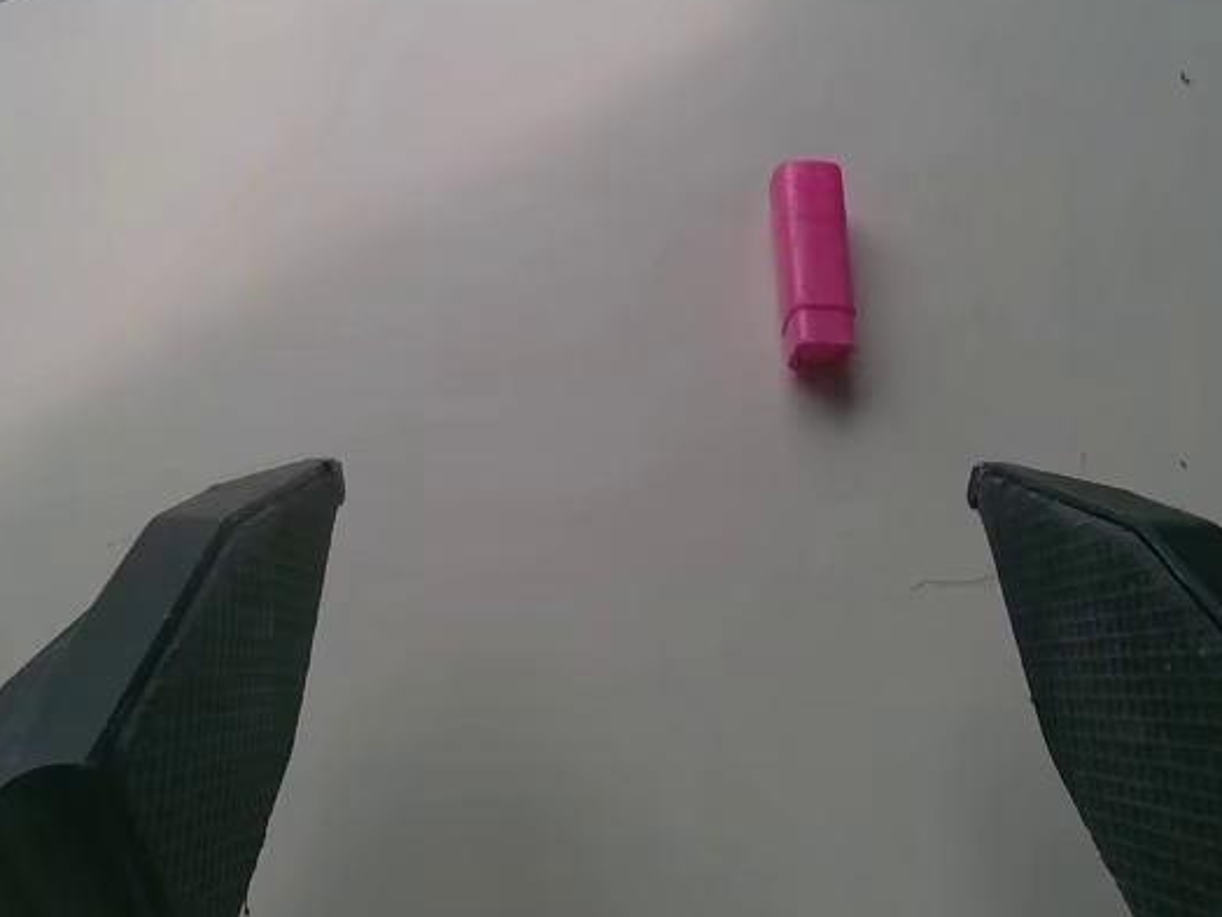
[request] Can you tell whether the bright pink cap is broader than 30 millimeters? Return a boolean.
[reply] False
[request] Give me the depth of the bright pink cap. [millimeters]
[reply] 138 millimeters
